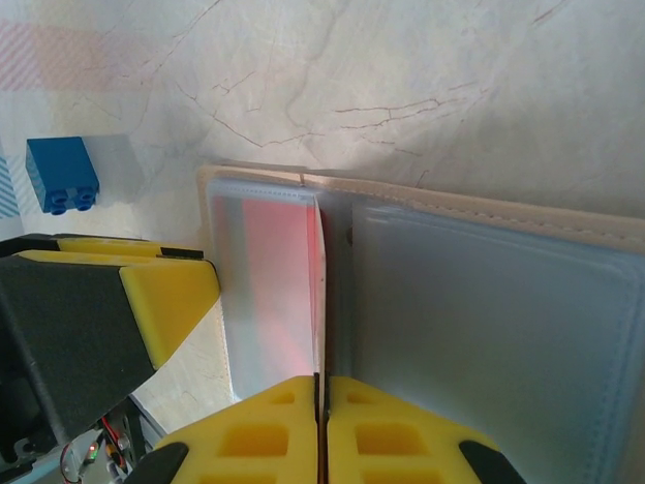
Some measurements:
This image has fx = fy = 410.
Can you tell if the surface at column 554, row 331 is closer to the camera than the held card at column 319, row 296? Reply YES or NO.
YES
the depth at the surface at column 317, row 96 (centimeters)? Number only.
11.5
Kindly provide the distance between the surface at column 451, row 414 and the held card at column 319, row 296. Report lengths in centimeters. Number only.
4.7
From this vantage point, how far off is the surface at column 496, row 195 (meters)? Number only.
0.086
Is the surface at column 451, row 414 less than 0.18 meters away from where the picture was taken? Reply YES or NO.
YES
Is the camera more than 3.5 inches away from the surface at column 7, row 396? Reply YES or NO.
YES
